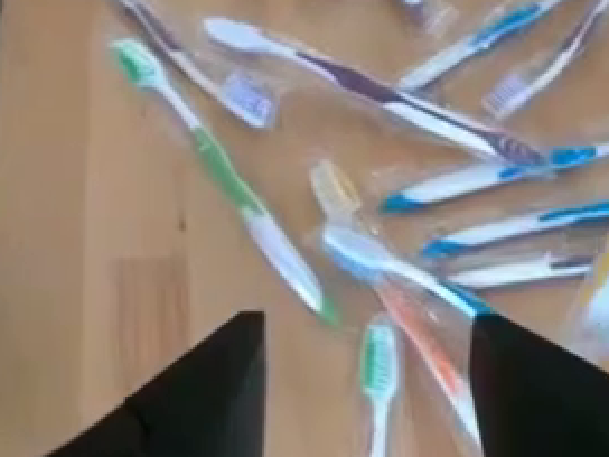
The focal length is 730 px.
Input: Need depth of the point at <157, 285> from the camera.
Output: approx. 33.0 cm
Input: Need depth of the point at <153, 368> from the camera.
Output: approx. 31.3 cm
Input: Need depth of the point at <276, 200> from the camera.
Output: approx. 35.3 cm
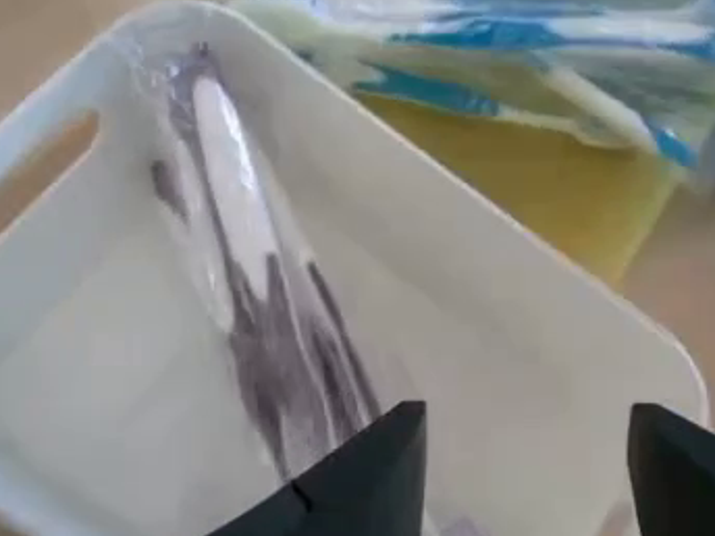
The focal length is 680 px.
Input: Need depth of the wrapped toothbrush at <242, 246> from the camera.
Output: approx. 19.4 cm
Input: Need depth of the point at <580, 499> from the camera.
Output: approx. 23.8 cm
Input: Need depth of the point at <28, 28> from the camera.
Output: approx. 27.8 cm
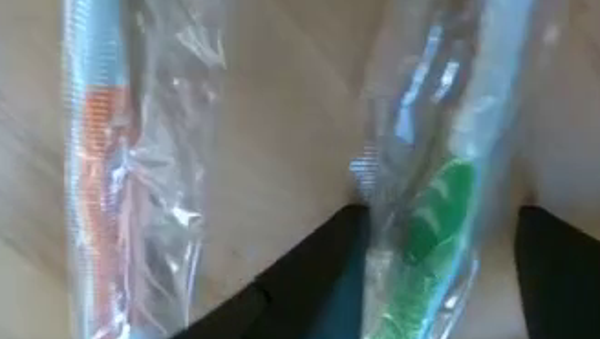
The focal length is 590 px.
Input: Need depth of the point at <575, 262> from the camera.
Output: approx. 7.9 cm
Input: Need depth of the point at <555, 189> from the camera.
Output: approx. 8.9 cm
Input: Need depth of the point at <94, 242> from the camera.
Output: approx. 10.1 cm
